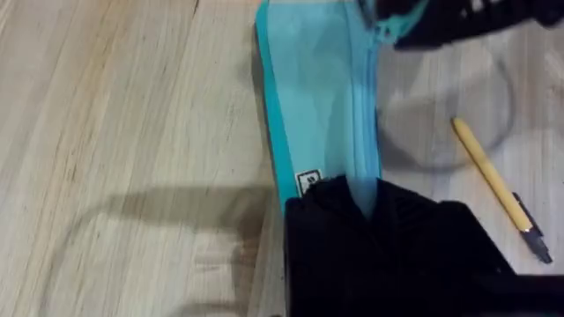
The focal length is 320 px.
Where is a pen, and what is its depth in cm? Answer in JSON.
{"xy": [531, 234], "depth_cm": 27.6}
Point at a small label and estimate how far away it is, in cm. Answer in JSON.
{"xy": [302, 176], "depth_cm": 21.2}
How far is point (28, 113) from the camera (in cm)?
24.2
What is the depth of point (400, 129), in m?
0.285
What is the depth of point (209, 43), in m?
0.273
